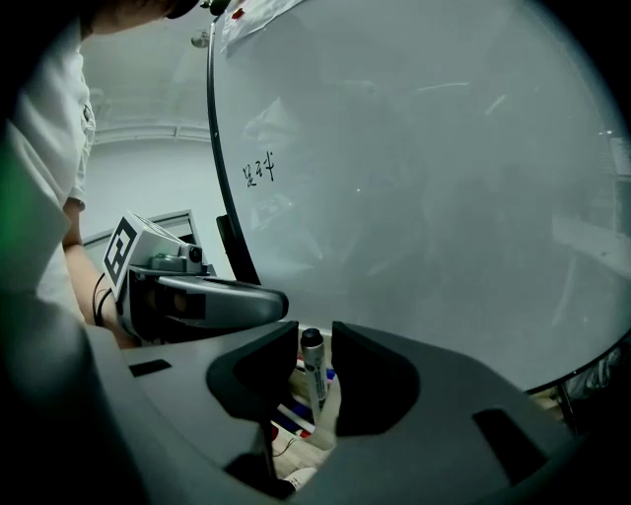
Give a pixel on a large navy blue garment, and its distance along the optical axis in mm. not in frame
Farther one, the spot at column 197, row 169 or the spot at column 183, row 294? spot at column 197, row 169
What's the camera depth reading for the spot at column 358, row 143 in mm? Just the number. 88
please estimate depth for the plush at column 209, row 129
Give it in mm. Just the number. plush not found
